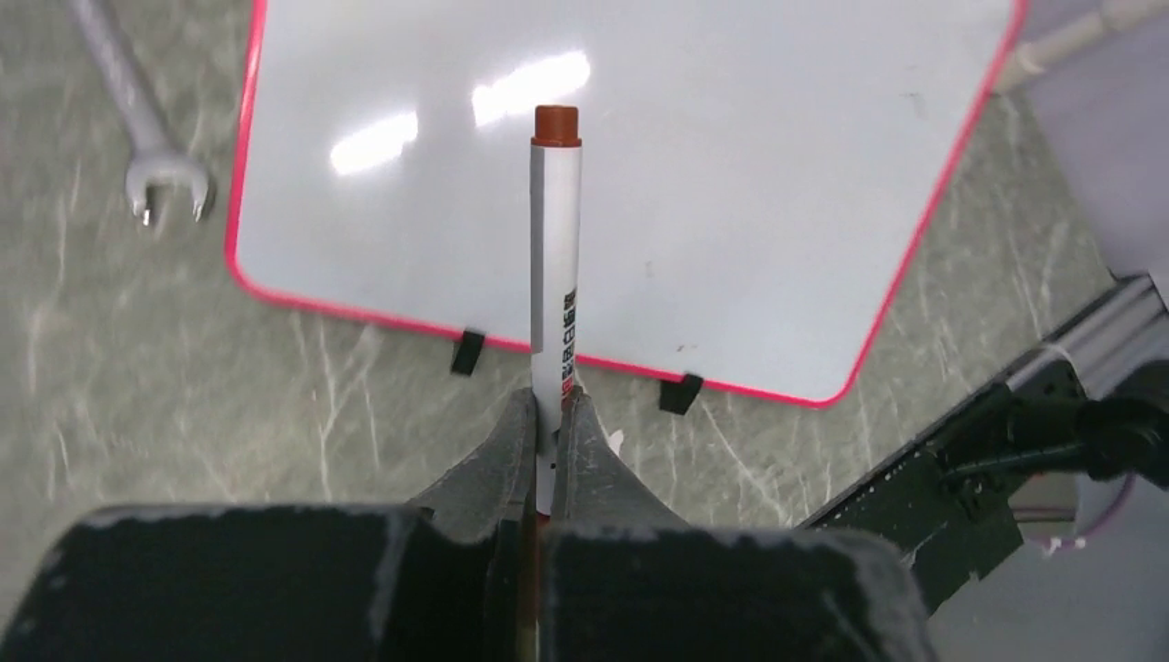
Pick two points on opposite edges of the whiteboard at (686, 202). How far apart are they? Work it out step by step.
Real size ≈ 43.3 cm
Opposite edges: (232, 202), (935, 202)
Size in the image = 935 − 232 = 703 px
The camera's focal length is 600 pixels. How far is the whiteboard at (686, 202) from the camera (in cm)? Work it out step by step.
Depth = focal length × real size / size in the image = 600 × 43.3 / 703 = 37.0 cm
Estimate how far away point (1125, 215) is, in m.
0.635
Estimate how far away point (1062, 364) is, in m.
0.578
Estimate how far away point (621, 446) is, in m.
0.416
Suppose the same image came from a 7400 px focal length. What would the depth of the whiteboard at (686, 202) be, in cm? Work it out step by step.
Depth = focal length × real size / size in the image = 7400 × 43.3 / 703 = 455.8 cm
